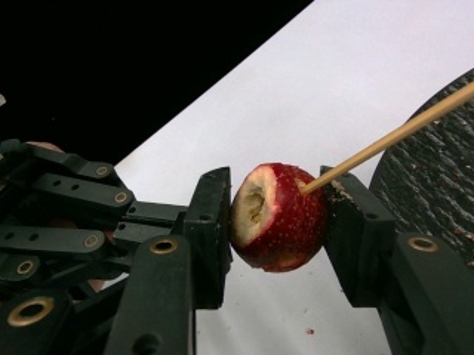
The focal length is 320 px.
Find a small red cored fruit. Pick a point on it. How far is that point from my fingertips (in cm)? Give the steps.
Where the fingertips would meet: at (279, 196), depth: about 11.2 cm
Small red cored fruit: at (277, 218), depth: about 8.1 cm
Forward = object depth - fingertip depth = 8.1 - 11.2 = -3.1 cm
Right of the fingertips: about -0.3 cm
Down from the fingertips: about 0.4 cm
Straight-line distance = sqrt(forward^2 + right^2 + down^2) = sqrt((-3.1)^2 + (-0.3)^2 + 0.4^2) = 3.1 cm
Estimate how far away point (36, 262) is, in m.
0.120
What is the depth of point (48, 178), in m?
0.147
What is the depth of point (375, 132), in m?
0.215
